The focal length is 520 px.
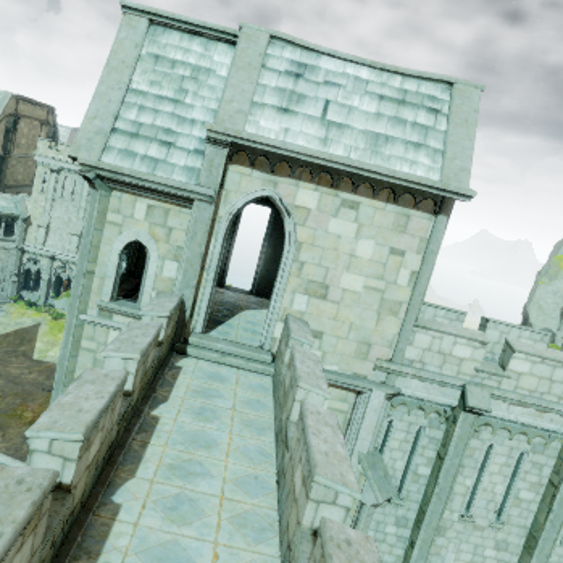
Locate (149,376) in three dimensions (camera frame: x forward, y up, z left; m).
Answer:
(10.54, -1.94, 2.74)

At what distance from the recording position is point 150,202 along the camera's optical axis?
13547mm

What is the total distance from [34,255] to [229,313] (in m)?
41.8

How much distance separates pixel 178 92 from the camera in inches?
550

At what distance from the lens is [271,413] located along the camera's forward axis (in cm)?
1165

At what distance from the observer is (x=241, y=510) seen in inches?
317

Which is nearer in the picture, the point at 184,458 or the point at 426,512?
the point at 184,458

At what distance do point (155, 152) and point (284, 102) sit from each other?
3.58 meters

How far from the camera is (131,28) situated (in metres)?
14.1

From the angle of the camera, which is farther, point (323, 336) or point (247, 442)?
point (323, 336)

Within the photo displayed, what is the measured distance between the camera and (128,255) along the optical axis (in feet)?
59.0

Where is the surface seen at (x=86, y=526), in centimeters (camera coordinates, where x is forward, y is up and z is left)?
(677, -323, 259)

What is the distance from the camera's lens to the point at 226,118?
12.7 metres

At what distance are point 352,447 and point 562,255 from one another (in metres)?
50.8

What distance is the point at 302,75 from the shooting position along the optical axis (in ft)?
44.1

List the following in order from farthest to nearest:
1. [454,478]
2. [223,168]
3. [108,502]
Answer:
[454,478]
[223,168]
[108,502]

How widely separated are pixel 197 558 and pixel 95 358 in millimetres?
8704

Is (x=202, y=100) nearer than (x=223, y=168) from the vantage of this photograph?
No

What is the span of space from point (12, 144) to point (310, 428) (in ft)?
184

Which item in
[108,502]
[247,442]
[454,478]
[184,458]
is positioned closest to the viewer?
[108,502]

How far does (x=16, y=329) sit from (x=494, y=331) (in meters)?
41.4

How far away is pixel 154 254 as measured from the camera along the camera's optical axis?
1380 centimetres

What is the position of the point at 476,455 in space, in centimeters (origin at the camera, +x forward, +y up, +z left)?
(1550, -507, -567)
